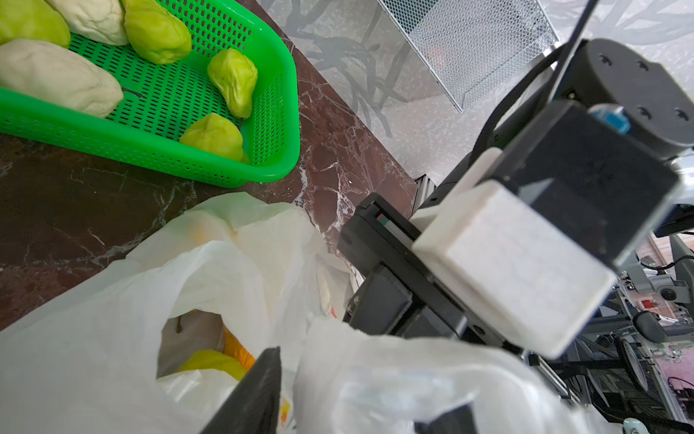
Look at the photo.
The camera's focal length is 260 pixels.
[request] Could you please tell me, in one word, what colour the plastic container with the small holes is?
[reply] Green
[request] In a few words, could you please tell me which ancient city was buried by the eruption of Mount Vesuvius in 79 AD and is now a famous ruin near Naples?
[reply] Pompeii, in Italy
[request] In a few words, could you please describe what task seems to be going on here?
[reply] Moving fruit-like items between bag and basket
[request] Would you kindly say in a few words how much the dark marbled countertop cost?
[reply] Can't tell from the photo
[request] Say which is more distant from the camera: the pale pear at 194,331 or the surface at 428,431.
[reply] the pale pear at 194,331
[request] What is the distance between the camera and the surface at 413,163?
[reply] approximately 781 millimetres
